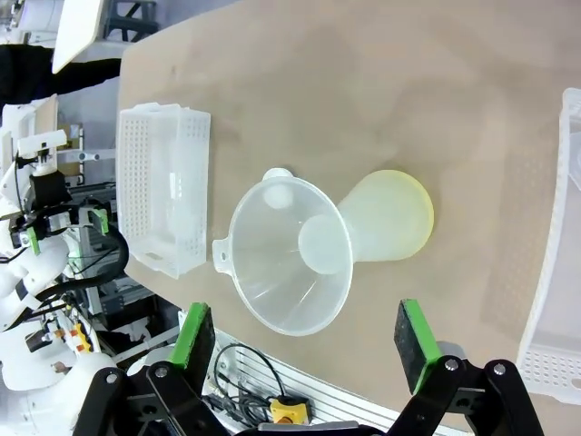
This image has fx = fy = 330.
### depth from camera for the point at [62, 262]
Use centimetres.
About 50.7 cm

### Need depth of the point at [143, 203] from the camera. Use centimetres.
About 64.5 cm

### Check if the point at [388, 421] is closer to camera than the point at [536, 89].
No

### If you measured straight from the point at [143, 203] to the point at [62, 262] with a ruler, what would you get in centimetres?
About 21.6 cm

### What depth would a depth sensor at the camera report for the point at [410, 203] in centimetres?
About 33.6 cm

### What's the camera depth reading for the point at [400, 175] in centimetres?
About 35.6 cm

